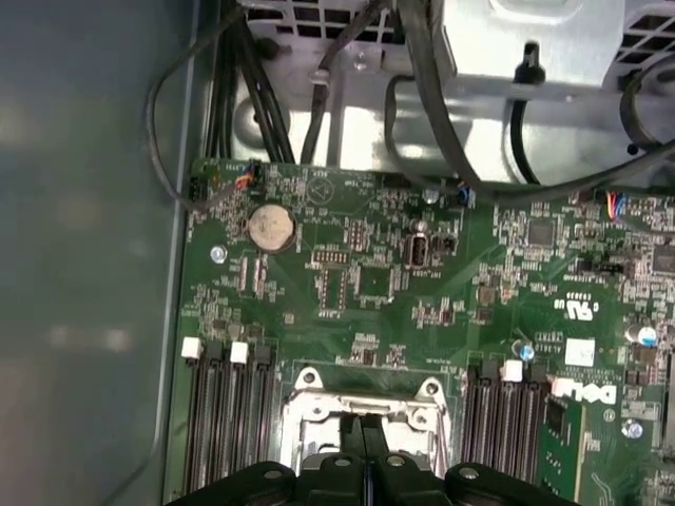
Not the pixel distance, the real one: how far is the point at [79, 325] from the point at [550, 230]? Measure in millimetres. -> Approximately 191 millimeters
Say which is nearer to the lens: the point at [513, 92] or the point at [126, 286]. -> The point at [513, 92]
From the camera, how far is the point at [550, 230]? Measure in millimetres. -> Approximately 192 millimeters
Can you tell me whether the point at [267, 112] or the point at [446, 26] is closer to the camera? -> The point at [446, 26]
Compute the depth of the point at [79, 325] in camera coordinates. Measure in millimetres. -> Approximately 125 millimeters
At what distance from the camera does the point at [478, 61] appear? Measure in millimetres. -> Approximately 111 millimeters
